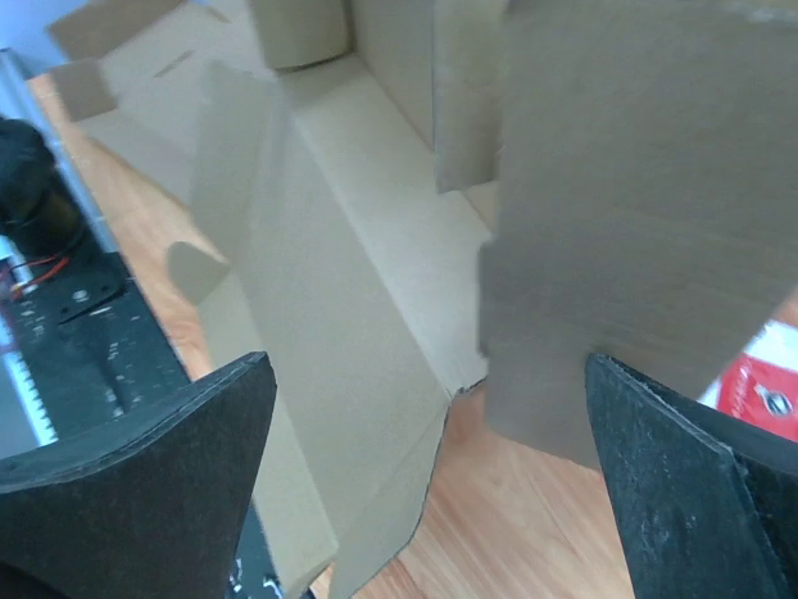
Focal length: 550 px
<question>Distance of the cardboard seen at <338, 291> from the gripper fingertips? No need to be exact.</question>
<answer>about 7 inches</answer>
